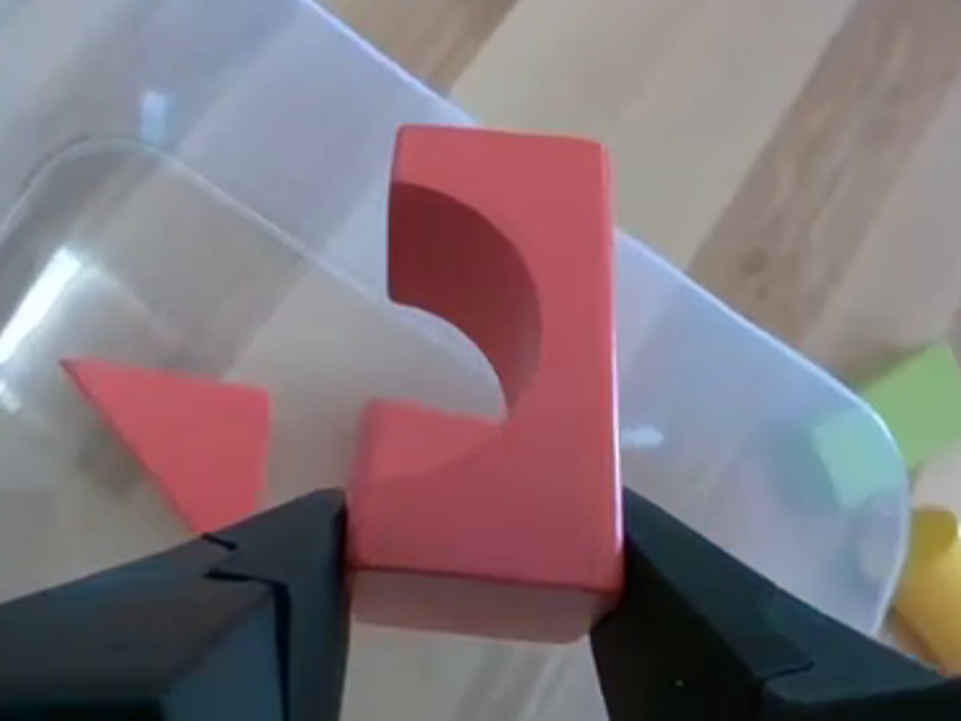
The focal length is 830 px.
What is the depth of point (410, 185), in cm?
10.5
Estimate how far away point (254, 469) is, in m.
0.182
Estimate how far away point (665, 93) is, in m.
0.246
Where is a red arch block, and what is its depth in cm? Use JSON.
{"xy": [481, 497], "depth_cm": 8.6}
